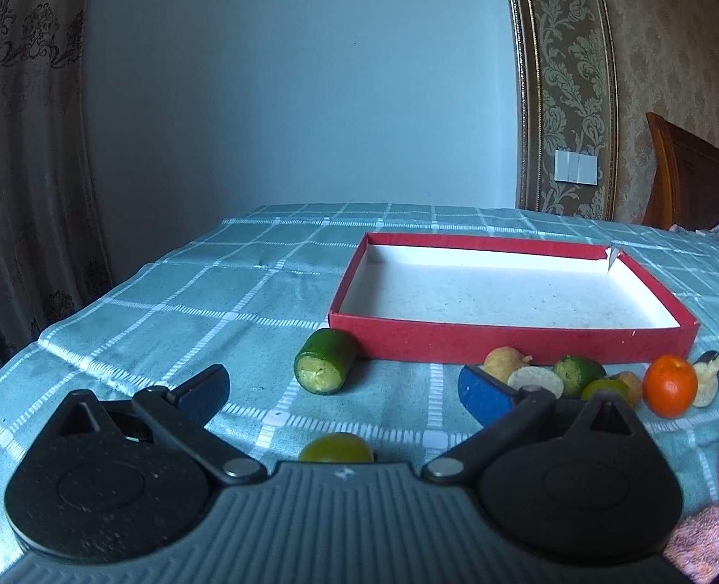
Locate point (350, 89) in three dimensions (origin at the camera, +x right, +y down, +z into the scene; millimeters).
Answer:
(-17, -507, 766)

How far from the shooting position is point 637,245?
46.5 cm

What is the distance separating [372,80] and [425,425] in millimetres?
837

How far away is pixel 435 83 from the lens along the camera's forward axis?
2.517ft

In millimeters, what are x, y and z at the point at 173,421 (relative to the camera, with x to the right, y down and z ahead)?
(-47, 33, 75)

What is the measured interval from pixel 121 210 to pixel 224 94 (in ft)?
1.467

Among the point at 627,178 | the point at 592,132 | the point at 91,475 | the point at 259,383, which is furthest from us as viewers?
the point at 627,178

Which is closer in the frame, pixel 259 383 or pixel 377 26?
pixel 259 383

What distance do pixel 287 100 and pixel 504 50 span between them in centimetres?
60.0

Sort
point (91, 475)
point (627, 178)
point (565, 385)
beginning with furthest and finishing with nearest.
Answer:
point (627, 178)
point (565, 385)
point (91, 475)

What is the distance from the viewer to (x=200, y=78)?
2.333ft

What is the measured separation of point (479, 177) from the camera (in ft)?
2.880

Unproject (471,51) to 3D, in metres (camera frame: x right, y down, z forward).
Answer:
(0.305, -0.635, 0.727)

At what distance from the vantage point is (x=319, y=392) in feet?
0.663

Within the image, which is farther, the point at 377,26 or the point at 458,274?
the point at 377,26

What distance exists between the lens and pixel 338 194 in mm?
875

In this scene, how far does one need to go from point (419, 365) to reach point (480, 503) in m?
0.177

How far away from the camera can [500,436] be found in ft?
0.240

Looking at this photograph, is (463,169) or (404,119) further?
(463,169)

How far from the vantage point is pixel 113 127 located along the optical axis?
0.717 metres

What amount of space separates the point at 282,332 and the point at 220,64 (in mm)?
812

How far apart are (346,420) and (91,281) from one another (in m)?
1.046

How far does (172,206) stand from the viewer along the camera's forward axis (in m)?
0.840
